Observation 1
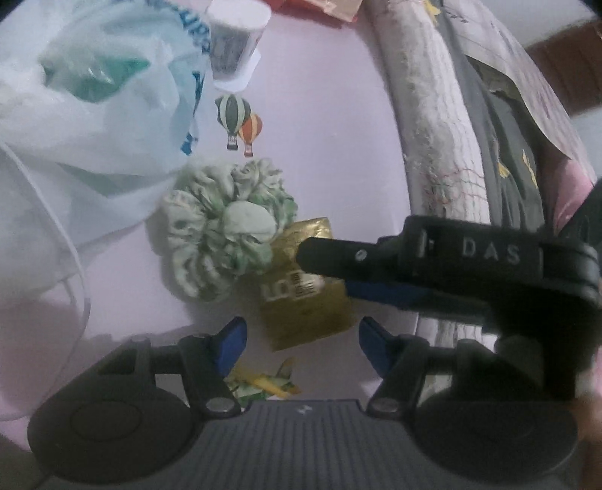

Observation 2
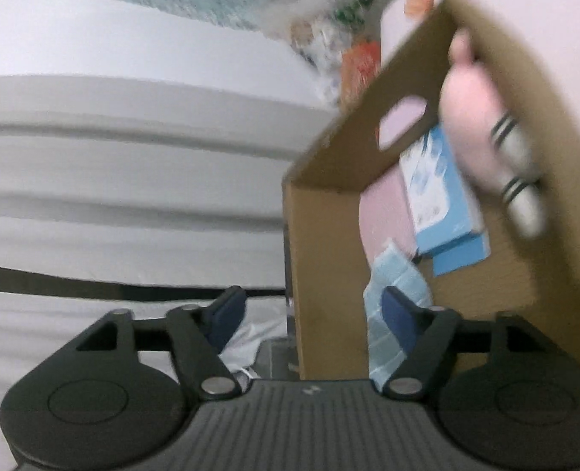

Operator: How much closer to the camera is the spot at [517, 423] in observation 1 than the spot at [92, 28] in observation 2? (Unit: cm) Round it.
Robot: 116 centimeters
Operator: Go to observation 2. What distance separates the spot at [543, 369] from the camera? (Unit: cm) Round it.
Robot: 5 centimeters
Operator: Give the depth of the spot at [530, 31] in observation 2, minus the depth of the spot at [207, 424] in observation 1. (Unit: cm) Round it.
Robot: 13 centimeters
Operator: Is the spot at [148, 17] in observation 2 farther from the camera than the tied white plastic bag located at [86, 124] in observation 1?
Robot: yes
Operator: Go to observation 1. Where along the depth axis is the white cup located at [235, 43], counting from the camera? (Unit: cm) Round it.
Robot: 14 centimeters
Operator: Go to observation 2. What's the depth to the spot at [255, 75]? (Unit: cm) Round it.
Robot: 153 centimeters
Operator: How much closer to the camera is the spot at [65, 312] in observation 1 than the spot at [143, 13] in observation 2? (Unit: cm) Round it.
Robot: 120 centimeters
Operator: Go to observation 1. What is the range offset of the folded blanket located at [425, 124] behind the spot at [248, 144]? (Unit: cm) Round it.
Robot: 4 centimeters
